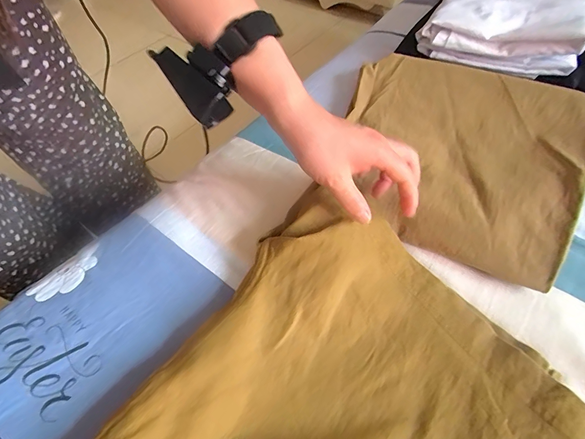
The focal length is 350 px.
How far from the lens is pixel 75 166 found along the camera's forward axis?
0.566 m

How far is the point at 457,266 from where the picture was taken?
33.3 cm

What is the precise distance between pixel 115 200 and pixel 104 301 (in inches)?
14.42

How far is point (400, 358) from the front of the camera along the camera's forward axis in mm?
287

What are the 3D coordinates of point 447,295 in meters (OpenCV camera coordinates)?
(0.135, 0.066, 0.312)

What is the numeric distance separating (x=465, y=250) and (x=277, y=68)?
9.15 inches

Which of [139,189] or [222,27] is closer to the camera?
[222,27]

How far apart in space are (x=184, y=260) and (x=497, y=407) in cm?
29.0

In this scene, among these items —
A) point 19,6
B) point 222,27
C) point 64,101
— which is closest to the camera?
point 222,27

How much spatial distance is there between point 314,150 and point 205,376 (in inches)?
7.60

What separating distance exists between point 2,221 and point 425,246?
21.63 inches

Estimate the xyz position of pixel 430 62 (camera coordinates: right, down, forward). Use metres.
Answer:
(0.196, -0.223, 0.488)

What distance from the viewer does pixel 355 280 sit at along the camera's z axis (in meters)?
0.312

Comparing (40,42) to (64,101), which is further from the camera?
(64,101)

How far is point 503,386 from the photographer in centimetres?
26.7

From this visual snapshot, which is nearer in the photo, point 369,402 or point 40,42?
point 369,402

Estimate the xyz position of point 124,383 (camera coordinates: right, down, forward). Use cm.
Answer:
(-13.9, 13.5, 29.1)

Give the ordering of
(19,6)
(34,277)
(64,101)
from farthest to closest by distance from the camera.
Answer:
1. (34,277)
2. (64,101)
3. (19,6)

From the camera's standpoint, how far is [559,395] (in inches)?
10.01

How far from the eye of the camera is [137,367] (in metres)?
0.298

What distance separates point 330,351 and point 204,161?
0.946 ft

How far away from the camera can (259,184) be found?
0.408m

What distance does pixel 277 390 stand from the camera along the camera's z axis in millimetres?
279
